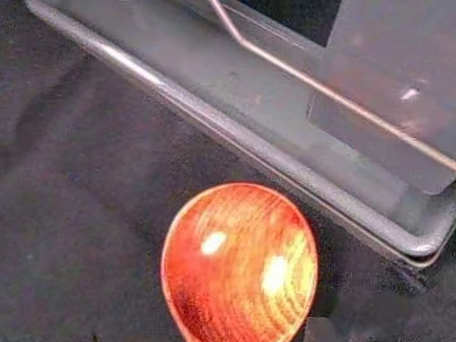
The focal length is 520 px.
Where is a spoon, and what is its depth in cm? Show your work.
Pixel: (238, 258)
Edge pixels: (180, 329), (316, 285)
Apparent size = sqrt((316 - 180)**2 + (329 - 285)**2) = 143 px
Real size ~ 5.4 cm
Depth = focal length * real size / apparent size = 520 * 5.4 / 143 = 19.6 cm
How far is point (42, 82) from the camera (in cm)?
27.1
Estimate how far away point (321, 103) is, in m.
0.19
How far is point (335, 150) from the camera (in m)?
0.23
